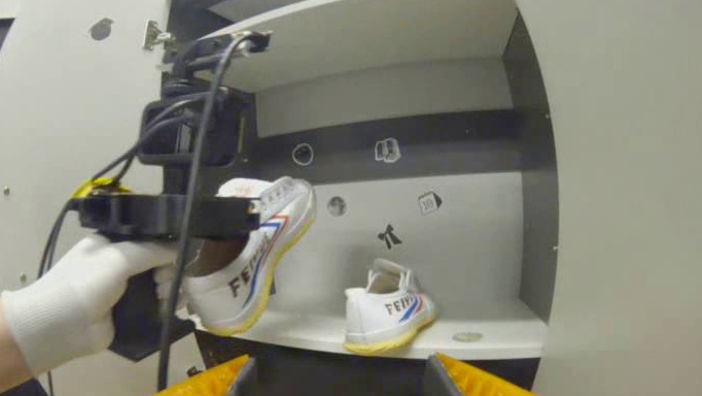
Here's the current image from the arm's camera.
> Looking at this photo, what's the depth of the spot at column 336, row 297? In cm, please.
62.2 centimeters
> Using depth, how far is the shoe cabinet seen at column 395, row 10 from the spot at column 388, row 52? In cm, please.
15.3 centimeters
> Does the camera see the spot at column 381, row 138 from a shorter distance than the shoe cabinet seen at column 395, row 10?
No
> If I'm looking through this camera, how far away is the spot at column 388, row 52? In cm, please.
51.2 centimeters
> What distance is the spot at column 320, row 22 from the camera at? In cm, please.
38.4 centimeters
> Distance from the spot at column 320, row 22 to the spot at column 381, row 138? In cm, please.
27.6 centimeters
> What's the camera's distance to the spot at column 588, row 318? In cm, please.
18.1 centimeters
